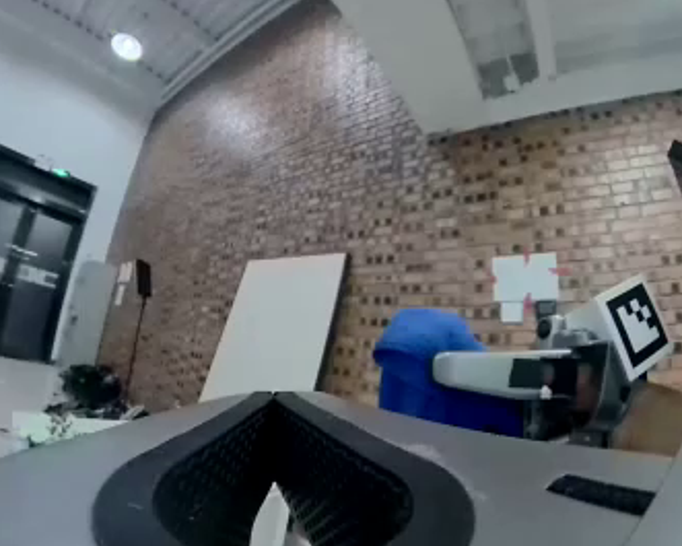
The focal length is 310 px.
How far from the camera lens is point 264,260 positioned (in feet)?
7.699

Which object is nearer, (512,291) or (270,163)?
(512,291)

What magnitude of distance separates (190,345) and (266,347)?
1.108 metres

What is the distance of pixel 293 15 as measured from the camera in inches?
131.82

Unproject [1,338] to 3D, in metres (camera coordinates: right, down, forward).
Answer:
(-5.195, 1.240, 3.093)

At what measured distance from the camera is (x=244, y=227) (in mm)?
2653

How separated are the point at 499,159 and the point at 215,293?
2388mm

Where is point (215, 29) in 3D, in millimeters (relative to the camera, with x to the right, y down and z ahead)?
(-2006, -4259, 4172)

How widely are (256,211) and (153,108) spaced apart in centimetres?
506.8

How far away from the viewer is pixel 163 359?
2799 millimetres

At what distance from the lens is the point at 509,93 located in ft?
5.346

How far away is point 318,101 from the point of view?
258.7cm

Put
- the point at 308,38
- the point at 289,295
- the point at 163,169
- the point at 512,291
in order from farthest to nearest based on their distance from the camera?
the point at 163,169 > the point at 308,38 > the point at 289,295 > the point at 512,291

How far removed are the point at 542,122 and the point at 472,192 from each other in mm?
589

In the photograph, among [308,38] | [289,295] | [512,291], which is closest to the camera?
[512,291]

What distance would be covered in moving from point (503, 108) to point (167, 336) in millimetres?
3388

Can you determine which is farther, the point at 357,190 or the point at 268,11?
the point at 268,11

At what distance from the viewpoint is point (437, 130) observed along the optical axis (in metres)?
1.888

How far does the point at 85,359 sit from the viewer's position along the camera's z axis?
3.570 m

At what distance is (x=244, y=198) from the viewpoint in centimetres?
276.5

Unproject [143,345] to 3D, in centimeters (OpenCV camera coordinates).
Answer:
(-221.1, 88.6, 308.0)

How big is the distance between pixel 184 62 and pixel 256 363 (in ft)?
20.060

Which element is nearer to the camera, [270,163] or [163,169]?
[270,163]
